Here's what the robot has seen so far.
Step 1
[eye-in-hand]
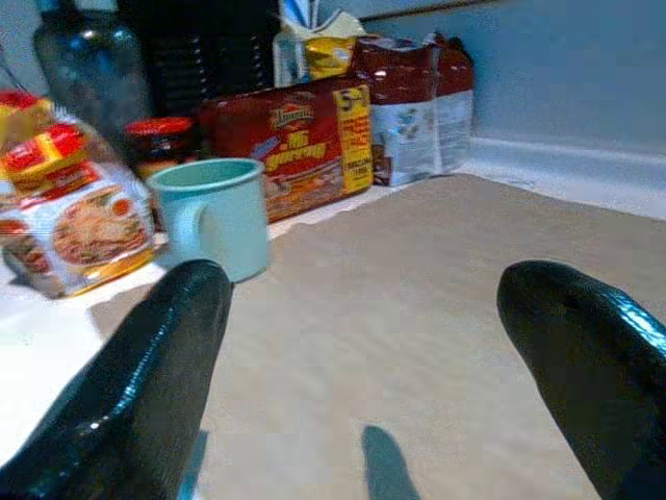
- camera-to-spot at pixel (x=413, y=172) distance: 51.0 cm.
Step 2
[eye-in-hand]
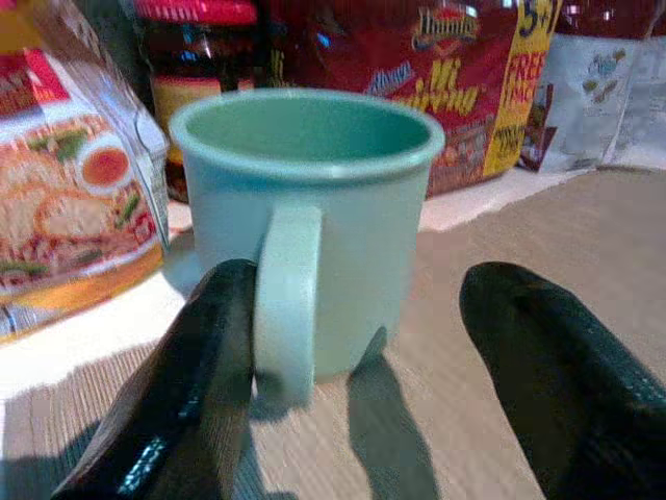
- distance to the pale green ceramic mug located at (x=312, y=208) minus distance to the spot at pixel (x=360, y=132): -5.9 cm.
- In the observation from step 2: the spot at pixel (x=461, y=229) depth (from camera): 24.3 cm.
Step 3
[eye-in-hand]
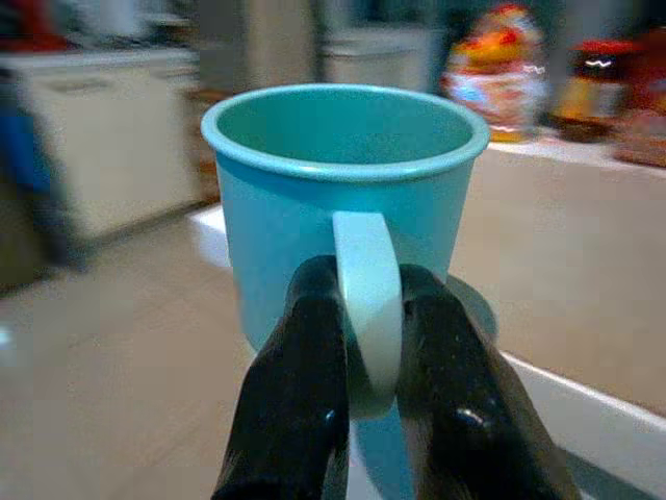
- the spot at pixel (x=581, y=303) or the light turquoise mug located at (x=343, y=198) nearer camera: The light turquoise mug located at (x=343, y=198).
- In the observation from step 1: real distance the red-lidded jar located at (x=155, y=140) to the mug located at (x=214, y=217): 15.6 cm.
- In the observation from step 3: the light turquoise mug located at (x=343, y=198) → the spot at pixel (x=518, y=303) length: 15.7 cm.
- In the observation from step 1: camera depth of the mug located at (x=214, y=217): 29.4 cm.
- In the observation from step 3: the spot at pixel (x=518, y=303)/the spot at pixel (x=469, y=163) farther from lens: The spot at pixel (x=518, y=303).
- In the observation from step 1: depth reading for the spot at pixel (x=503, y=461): 17.6 cm.
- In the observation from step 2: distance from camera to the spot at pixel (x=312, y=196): 10.4 cm.
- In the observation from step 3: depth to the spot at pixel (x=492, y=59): 47.6 cm.
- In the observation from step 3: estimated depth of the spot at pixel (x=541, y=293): 22.8 cm.
